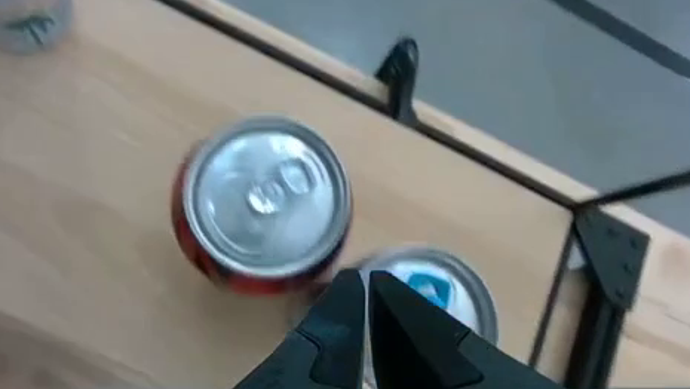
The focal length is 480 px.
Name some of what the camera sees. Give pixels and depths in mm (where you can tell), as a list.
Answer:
- red can (261, 204): 156 mm
- blue can (441, 290)

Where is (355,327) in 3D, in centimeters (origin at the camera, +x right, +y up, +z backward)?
(0.2, -2.1, -7.5)

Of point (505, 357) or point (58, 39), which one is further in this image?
point (58, 39)

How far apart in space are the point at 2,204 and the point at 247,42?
170 millimetres

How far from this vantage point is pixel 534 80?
1.397 m

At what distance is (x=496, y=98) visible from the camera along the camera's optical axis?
1.351 meters

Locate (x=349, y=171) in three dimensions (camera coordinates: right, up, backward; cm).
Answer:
(0.2, 1.4, -29.7)

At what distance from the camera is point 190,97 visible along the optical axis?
0.934ft

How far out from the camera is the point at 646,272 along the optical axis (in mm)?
377

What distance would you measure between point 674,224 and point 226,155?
5.192 feet

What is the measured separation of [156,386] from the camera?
0.809ft

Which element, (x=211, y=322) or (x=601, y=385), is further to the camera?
(x=601, y=385)

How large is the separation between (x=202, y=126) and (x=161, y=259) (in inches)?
3.15

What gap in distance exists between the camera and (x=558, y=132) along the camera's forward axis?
4.506 feet

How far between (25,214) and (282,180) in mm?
176

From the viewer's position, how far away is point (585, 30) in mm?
1482

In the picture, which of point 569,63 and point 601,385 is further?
point 569,63

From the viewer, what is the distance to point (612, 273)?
1.135ft
